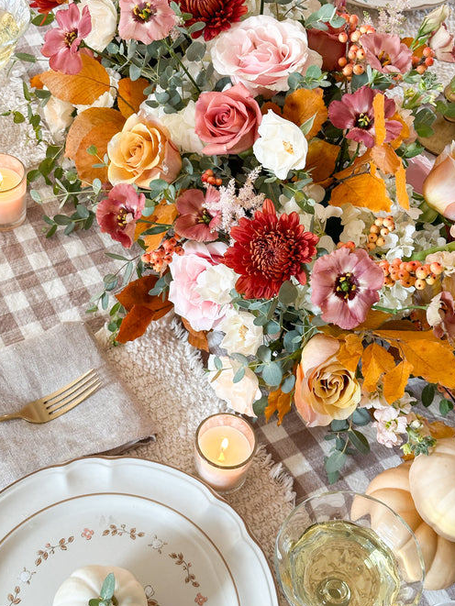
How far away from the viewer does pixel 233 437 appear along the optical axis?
31.5 inches

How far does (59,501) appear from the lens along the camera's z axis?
731 mm

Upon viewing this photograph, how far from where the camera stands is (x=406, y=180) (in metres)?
0.76

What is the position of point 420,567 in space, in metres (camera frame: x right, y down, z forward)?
(0.17, 0.23, 0.65)

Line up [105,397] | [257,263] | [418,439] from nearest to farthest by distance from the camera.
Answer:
[257,263] < [418,439] < [105,397]

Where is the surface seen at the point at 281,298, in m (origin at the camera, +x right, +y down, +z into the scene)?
(0.04, 0.00, 0.63)

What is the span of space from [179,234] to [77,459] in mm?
245

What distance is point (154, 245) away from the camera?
0.76 metres

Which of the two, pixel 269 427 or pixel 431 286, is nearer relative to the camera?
pixel 431 286

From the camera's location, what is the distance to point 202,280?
0.69 meters

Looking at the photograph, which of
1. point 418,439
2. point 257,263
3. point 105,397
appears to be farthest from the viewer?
point 105,397

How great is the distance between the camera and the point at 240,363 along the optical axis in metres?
0.75

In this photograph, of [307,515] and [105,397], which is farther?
[105,397]

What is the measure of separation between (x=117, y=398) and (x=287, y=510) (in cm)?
22

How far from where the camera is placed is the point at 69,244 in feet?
3.22

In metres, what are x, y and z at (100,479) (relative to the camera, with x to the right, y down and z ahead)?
(-0.13, 0.17, 0.75)

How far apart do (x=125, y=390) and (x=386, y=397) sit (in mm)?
317

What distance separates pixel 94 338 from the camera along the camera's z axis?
2.88 feet

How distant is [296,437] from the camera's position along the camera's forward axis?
85 cm

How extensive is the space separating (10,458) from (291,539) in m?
0.30

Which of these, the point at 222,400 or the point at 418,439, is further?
the point at 222,400

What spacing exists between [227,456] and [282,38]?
0.42 m

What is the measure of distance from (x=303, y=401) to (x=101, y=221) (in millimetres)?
252
